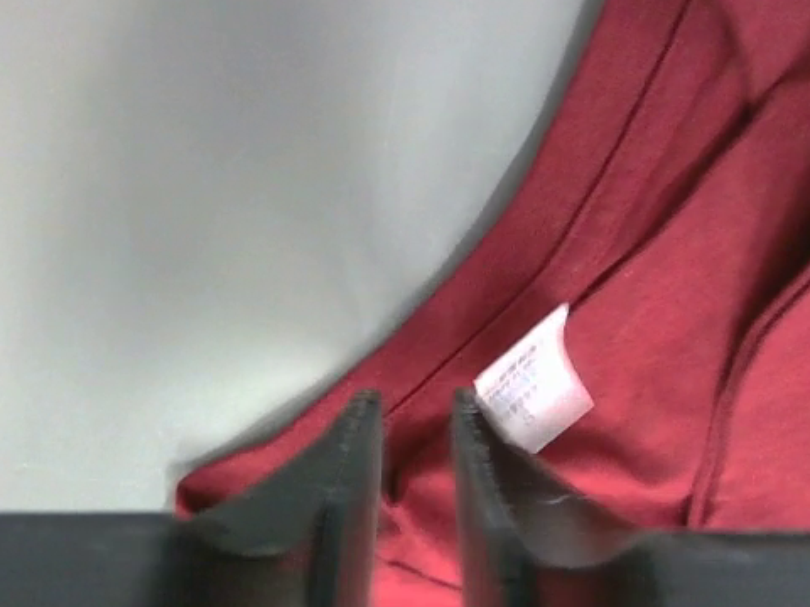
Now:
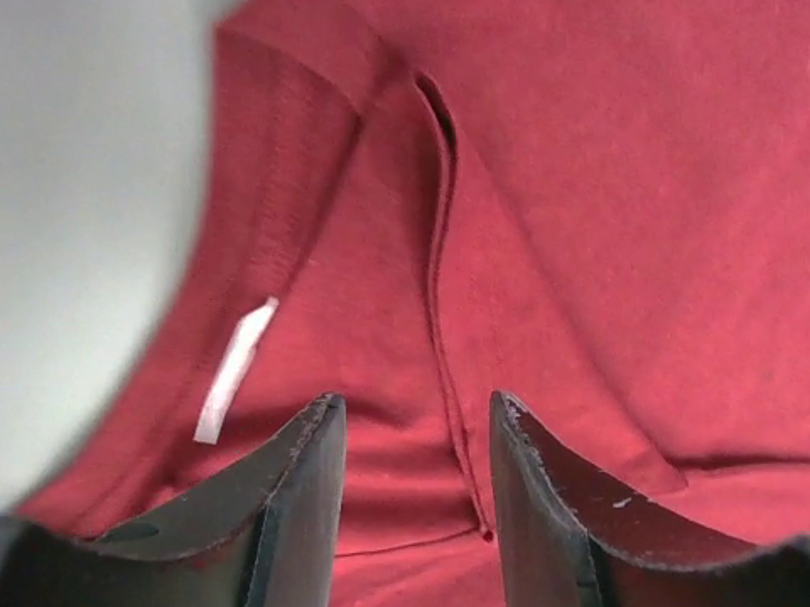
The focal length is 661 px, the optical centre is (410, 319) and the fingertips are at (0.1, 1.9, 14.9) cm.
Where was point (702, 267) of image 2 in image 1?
out of view
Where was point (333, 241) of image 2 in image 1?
[658, 253]
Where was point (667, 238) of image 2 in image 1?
out of view
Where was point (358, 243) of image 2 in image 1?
[685, 261]
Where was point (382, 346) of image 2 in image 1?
[658, 386]
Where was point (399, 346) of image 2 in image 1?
[676, 391]
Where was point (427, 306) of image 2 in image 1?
[733, 354]
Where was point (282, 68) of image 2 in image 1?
[688, 21]
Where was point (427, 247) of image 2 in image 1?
[775, 290]
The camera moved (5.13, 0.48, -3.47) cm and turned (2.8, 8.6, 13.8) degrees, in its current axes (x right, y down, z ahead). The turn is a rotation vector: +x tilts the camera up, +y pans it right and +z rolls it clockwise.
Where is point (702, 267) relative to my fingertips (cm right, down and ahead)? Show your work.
Same point in image 1: out of view, so can't triangulate
Depth ≈ 25.1 cm
Right of the camera = (x − centre x) × depth / focal length = (702 − 410) × 25.1 / 661 = 11.1 cm
Down from the camera = (y − centre y) × depth / focal length = (267 − 319) × 25.1 / 661 = -2.0 cm
From the fingertips = (right, down, depth) − fingertips = (11.1, -2.0, 25.1) − (0.1, 1.9, 14.9) = (11.0, -3.9, 10.2) cm
Would the fingertips close on that exact spot? no
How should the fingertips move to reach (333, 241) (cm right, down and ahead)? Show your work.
Same point in image 1: (658, 253)
Lens distortion: small
With the camera's turn undone = (658, 253) rotated by (-2.8, -8.6, -13.8) degrees = (532, 244)
Shift in x = 532 − 333 = 199 px
Pixels from centre = 532 − 410 = 122 px
Depth = (focal length × move right − pixels from centre × move ahead) / shift = (661 × 5.13 − 122 × (-3.47)) / 199 = (3390.93 − (-423.34)) / 199 = 3814.27 / 199 = 19.2 cm
Right of the camera = (x − centre x) × depth / focal length = (333 − 410) × 19.2 / 661 = -2.2 cm
Down from the camera = (y − centre y) × depth / focal length = (241 − 319) × 19.2 / 661 = -2.3 cm
From the fingertips = (right, down, depth) − fingertips = (-2.2, -2.3, 19.2) − (0.1, 1.9, 14.9) = (-2.3, -4.2, 4.3) cm
Would the fingertips close on that exact spot? no
